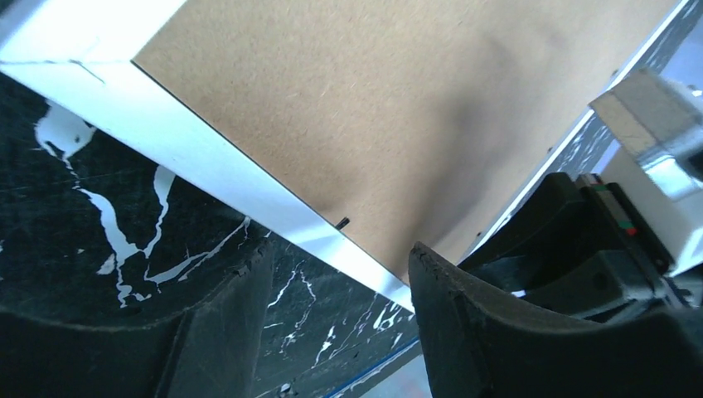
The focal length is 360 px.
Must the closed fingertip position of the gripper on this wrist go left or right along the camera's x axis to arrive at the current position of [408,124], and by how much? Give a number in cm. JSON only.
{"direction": "right", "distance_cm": 3.0}

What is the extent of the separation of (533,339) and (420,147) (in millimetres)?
140

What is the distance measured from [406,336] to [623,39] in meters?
0.36

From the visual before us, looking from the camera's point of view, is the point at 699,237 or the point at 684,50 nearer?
the point at 699,237

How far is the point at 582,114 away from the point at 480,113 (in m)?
0.22

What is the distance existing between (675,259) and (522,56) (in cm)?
12.3

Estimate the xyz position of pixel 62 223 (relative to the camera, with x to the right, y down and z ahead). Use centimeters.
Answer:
(-7.6, 0.6, 9.6)

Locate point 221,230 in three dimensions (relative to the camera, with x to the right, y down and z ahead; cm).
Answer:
(-4.7, 1.0, 13.5)

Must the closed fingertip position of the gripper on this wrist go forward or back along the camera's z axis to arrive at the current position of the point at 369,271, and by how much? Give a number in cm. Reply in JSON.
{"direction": "forward", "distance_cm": 5.8}

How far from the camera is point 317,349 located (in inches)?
10.11

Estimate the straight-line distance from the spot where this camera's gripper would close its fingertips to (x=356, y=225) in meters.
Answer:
0.03

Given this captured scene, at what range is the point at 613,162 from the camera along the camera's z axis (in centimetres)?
18.3

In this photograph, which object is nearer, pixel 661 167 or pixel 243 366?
pixel 243 366

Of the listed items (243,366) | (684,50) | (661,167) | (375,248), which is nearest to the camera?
(243,366)

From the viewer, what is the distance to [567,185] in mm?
181

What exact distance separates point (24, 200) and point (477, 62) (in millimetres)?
176

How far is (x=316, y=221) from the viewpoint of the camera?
147mm

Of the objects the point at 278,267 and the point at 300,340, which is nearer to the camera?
the point at 278,267

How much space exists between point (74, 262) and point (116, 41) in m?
0.07

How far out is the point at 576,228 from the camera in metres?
0.18

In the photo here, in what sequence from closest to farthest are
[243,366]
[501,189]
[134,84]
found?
[134,84] < [243,366] < [501,189]

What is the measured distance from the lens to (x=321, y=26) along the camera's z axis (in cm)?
10.3

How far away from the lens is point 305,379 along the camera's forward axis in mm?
276

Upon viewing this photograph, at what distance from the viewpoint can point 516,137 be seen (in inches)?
10.30

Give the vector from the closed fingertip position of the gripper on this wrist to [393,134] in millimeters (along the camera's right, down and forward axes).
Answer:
(23, -47, 6)

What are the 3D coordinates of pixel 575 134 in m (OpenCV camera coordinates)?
(0.242, -0.071, 0.371)

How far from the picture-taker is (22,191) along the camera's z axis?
0.280ft
